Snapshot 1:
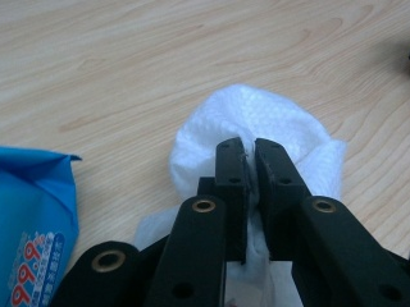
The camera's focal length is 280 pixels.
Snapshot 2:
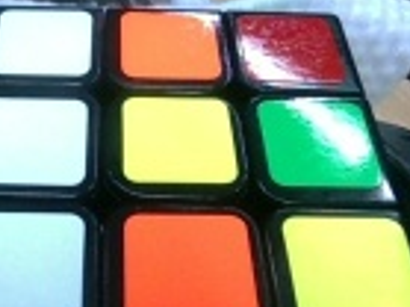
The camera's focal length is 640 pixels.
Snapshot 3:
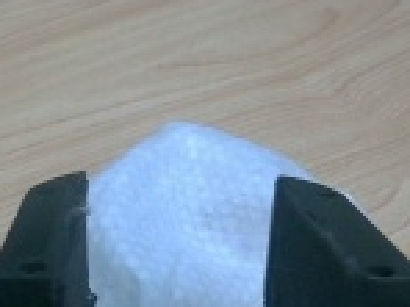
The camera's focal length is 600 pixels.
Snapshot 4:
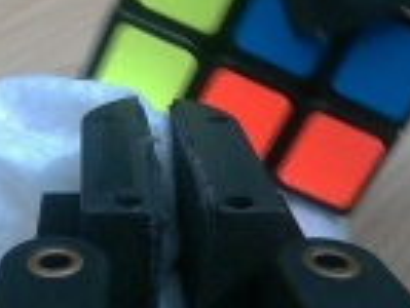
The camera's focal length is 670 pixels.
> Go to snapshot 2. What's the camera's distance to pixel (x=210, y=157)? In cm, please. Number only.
7.6
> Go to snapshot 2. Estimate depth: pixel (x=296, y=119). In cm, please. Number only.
8.2
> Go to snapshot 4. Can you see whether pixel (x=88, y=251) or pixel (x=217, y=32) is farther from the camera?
pixel (x=217, y=32)
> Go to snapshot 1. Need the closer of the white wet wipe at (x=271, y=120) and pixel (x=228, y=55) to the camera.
white wet wipe at (x=271, y=120)
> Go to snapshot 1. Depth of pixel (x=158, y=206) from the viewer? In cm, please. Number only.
14.1
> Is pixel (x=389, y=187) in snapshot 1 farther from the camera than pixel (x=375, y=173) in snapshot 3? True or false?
false
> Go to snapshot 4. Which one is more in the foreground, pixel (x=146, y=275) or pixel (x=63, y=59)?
pixel (x=146, y=275)
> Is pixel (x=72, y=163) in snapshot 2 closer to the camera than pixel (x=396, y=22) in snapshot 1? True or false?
true
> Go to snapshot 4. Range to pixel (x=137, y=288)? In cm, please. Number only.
7.7
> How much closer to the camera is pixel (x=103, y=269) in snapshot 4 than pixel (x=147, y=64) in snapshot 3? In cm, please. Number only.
17.9
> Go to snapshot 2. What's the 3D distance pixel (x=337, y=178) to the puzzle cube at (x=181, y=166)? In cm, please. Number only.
1.8
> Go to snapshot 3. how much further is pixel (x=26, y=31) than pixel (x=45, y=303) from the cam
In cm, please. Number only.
18.3
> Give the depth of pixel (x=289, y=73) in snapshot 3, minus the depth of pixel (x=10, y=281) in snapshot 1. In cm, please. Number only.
16.5
